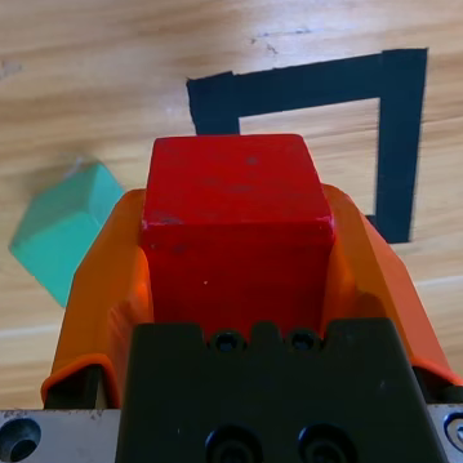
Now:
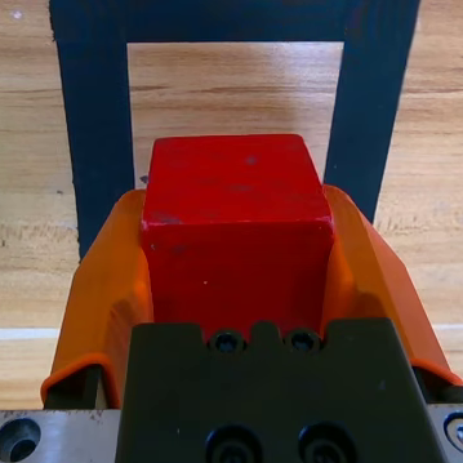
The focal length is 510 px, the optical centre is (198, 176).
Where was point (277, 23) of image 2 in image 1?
[334, 92]
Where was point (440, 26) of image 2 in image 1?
[443, 78]
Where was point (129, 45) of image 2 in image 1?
[240, 119]
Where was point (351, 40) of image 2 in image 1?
[384, 96]
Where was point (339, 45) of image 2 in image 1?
[377, 100]
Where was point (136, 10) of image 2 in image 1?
[243, 98]
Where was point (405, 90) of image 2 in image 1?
[424, 121]
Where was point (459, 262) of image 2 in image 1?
out of view
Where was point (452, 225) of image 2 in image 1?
out of view
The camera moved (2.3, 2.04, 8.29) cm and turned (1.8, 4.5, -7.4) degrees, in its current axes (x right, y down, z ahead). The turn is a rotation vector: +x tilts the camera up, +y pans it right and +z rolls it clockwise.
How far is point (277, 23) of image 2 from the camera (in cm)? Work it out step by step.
Same point in image 1: (334, 92)
Lens distortion: small
Without the rotation = (334, 92) rotated by (-1.8, -4.5, 7.4) degrees = (300, 125)
Disparity in y = 125 - 23 = 102 px
Pixels from centre = 125 - 176 = -51 px
Depth = (focal length * move down - pixels from centre * move ahead) / disparity = (510 * 2.04 - (-51) * 8.29) / 102 = (1040.4 - (-422.79)) / 102 = 1463.19 / 102 = 14.3 cm
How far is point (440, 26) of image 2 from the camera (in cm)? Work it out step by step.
Same point in image 1: (443, 78)
Lens distortion: small
Without the rotation = (443, 78) rotated by (-1.8, -4.5, 7.4) degrees = (404, 126)
Disparity in y = 126 - 26 = 100 px
Pixels from centre = 126 - 176 = -50 px
Depth = (focal length * move down - pixels from centre * move ahead) / disparity = (510 * 2.04 - (-50) * 8.29) / 100 = (1040.4 - (-414.5)) / 100 = 1454.9 / 100 = 14.5 cm
